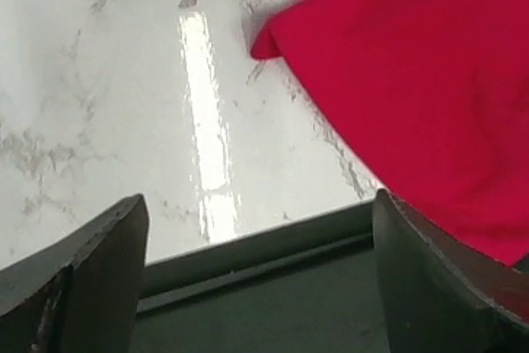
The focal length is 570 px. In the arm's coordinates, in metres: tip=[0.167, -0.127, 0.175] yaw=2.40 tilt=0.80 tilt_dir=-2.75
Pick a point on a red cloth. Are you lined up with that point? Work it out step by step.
Red cloth: at (528, 91)
Where the gripper would land if it went straight down: (132, 123)
Offset right in the picture ≈ 0.261 m
Offset up in the picture ≈ 0.008 m
Picture right, in the arm's axes = (cos(yaw), sin(yaw)) = (cos(2.40), sin(2.40)) = (-0.737, 0.675)
Picture up, in the arm's axes = (-sin(yaw), cos(yaw)) = (-0.675, -0.737)
Move = offset right × picture right + offset up × picture up = 0.261 × (-0.737, 0.675) + 0.008 × (-0.675, -0.737) = (-0.198, 0.170) m
Goal = tip + move = (0.167, -0.127) + (-0.198, 0.170) = (-0.031, 0.043) m
Distance to move = √((-0.198)² + 0.170²) = 0.261 m
Lined up (within 0.02 m)? 0.261 ≥ 0.02, so no
